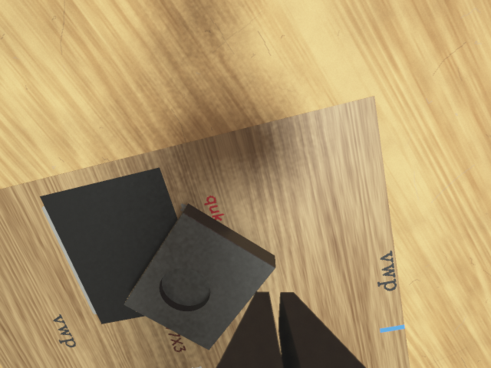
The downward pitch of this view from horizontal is 70 deg.
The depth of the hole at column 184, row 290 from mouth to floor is 0.008 m.
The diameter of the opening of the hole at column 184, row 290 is 0.046 m.
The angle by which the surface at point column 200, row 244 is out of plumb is 90 deg.
